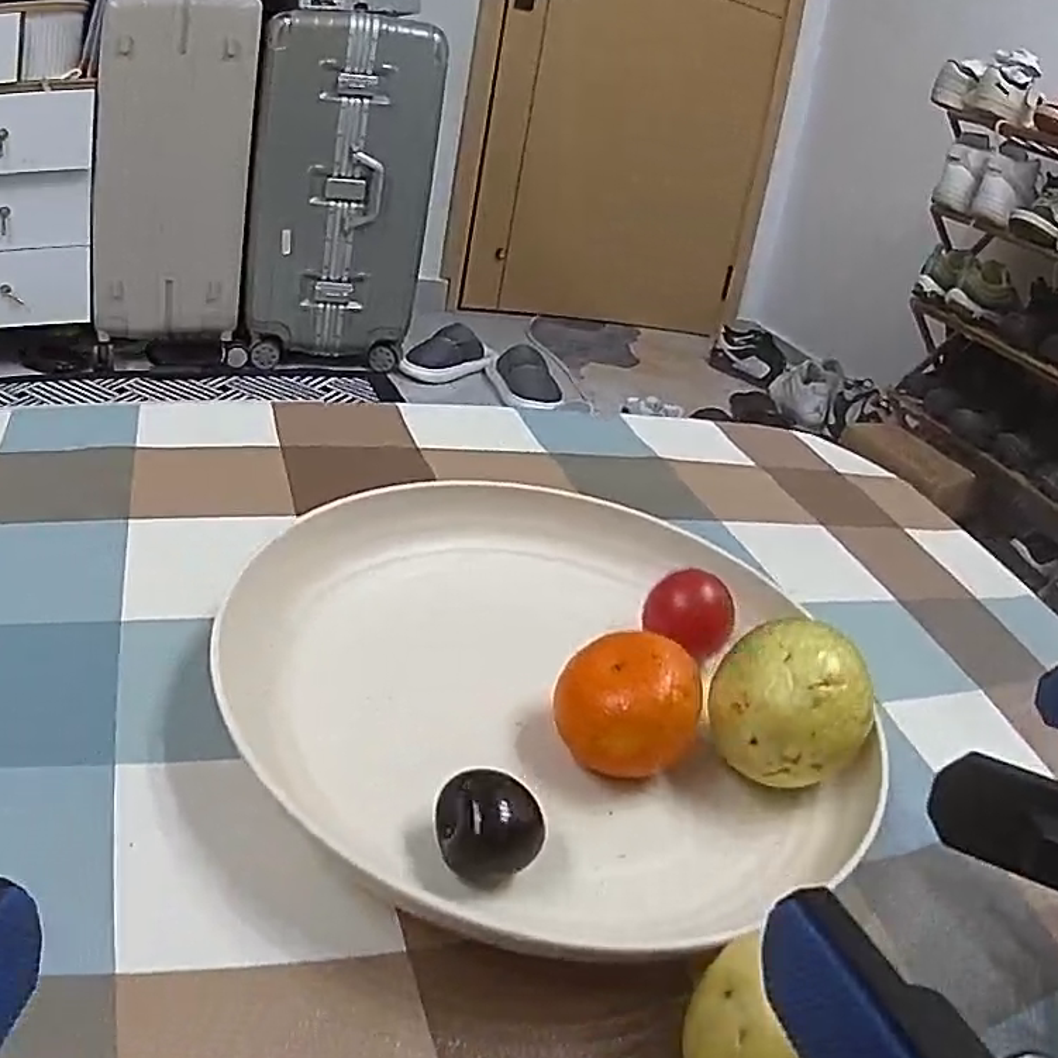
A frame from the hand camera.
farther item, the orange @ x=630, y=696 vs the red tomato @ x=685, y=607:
red tomato
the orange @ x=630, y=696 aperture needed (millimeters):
39
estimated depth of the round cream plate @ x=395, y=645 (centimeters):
26.9
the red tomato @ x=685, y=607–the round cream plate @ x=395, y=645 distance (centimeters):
9.2
